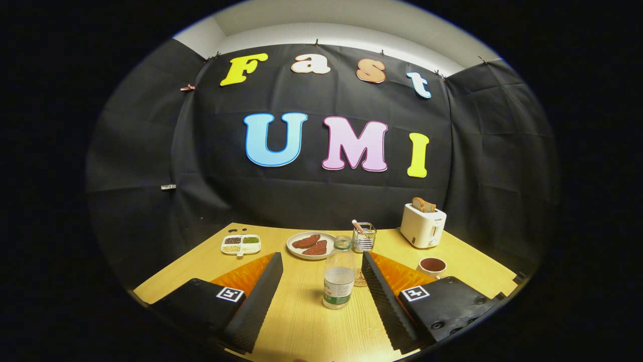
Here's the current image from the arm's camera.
depth of the white cup @ (x=431, y=267)
1) 12.4 in 2) 17.8 in
1
Tell me the distance between the round coaster @ (x=359, y=279) and the plate @ (x=311, y=245).
1) 10.8 in 2) 1.4 in 3) 2.8 in 4) 5.5 in
1
the depth at the round coaster @ (x=359, y=279)?
1) 32.2 in 2) 14.7 in 3) 70.8 in
2
Find the depth of the small divided dish @ (x=240, y=244).
1) 20.8 in 2) 10.6 in
1
Can you tell how far point (x=246, y=270) is from the camera?
1) 4.0 in 2) 2.1 in
1
From where this photo was taken, how far away is point (x=238, y=259)?
1) 10.1 in 2) 17.8 in
2
distance the small divided dish @ (x=240, y=244) and the white cup @ (x=431, y=267)
1) 11.8 in 2) 5.6 in 3) 25.0 in
3
